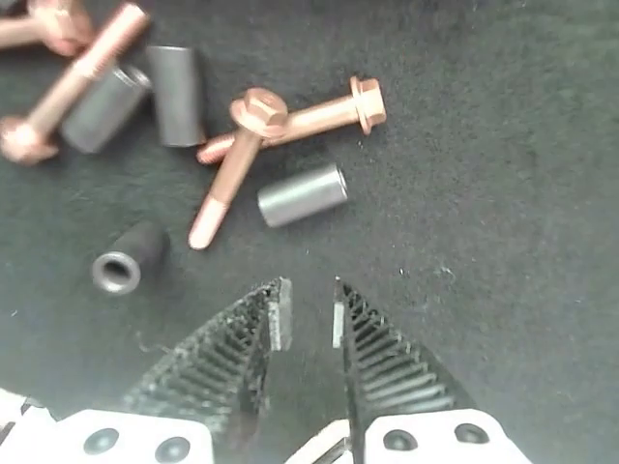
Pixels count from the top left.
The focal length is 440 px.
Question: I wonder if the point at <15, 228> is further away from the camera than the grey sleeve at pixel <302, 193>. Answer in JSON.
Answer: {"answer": true}

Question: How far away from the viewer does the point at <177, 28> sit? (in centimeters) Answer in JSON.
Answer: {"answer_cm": 17.8}

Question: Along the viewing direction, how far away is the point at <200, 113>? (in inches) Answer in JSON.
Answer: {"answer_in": 7.1}

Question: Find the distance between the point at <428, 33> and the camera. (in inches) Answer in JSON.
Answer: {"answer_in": 6.7}

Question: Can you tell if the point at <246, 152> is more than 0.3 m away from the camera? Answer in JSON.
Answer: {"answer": false}

